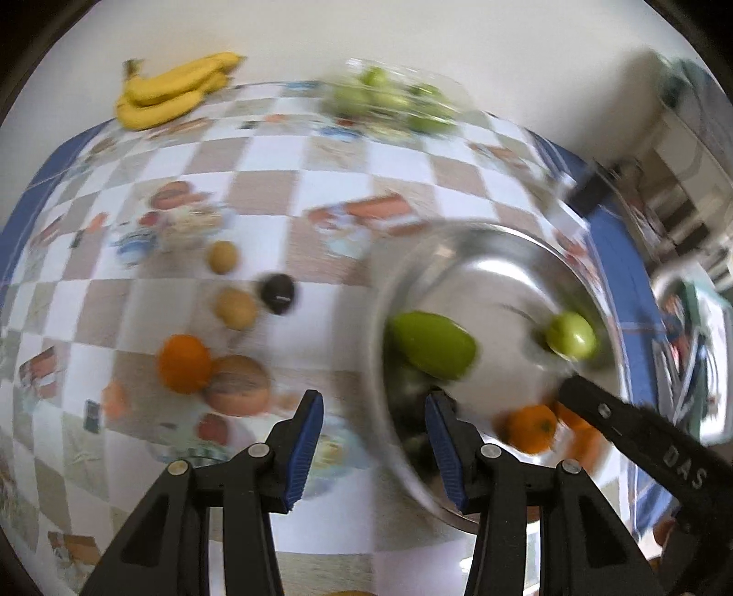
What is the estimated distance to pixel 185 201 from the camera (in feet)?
0.672

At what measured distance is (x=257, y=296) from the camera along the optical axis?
0.187m

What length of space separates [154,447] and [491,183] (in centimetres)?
40.7

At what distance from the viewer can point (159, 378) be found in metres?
0.153

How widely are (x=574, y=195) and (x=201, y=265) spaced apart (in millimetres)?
387

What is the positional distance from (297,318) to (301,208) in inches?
3.92

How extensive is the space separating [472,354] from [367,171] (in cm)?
19.9

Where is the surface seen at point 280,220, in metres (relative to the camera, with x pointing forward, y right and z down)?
(0.212, -0.075, -0.084)

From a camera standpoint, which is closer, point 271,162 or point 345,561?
point 345,561

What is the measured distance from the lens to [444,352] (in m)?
0.164

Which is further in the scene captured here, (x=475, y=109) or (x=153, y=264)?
(x=475, y=109)

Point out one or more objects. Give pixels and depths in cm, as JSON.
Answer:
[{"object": "loose orange", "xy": [183, 363], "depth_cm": 13.6}, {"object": "brownish fruit", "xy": [236, 308], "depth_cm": 16.1}, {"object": "checkered tablecloth", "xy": [275, 151], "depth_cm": 24.2}, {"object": "dark fruit", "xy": [277, 294], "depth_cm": 17.1}]

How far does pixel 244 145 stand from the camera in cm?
24.1

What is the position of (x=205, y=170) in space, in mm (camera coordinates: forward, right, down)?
(221, -170, -156)

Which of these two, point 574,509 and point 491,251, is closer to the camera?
point 574,509

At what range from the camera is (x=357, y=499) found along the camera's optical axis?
0.493 feet

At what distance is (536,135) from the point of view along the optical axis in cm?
37.3

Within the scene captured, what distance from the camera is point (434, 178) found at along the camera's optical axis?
262mm
